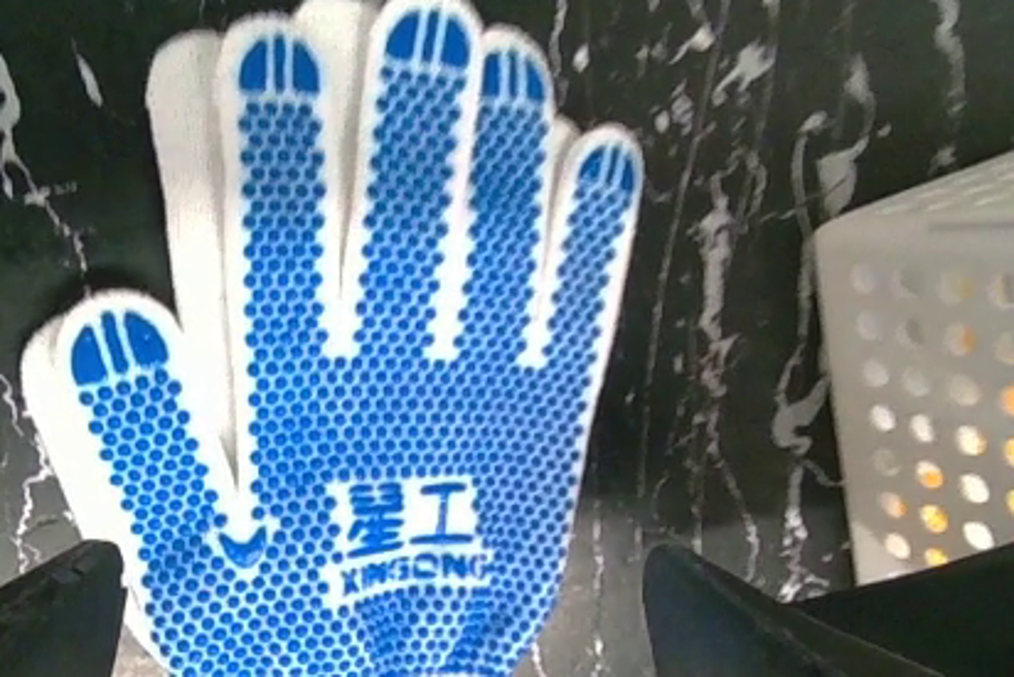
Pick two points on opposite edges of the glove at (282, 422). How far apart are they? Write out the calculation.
Real span ≈ 14.9 cm
Opposite edges: (22, 381), (581, 469)
Span in pixels = √((581 - 22)² + (469 - 381)²) = 566 px
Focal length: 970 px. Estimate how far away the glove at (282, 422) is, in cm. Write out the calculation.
Depth = focal length × real span / span in pixels = 970 × 14.9 / 566 = 25.5 cm
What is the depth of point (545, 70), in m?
0.25
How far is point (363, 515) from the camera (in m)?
0.25
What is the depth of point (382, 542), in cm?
25.0
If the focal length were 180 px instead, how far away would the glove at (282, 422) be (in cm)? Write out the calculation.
Depth = focal length × real span / span in pixels = 180 × 14.9 / 566 = 4.7 cm
